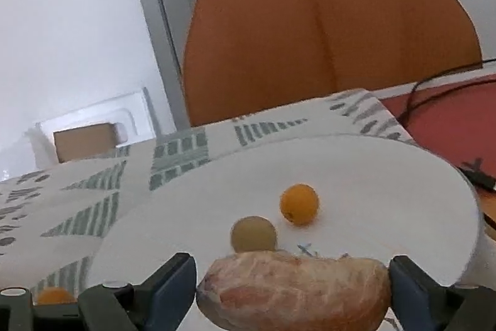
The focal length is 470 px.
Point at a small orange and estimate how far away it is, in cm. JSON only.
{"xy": [298, 204], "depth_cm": 28.7}
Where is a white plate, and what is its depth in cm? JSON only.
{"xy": [392, 199], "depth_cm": 27.2}
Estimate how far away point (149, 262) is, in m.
0.262
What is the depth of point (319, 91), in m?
0.771
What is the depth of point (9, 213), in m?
0.406
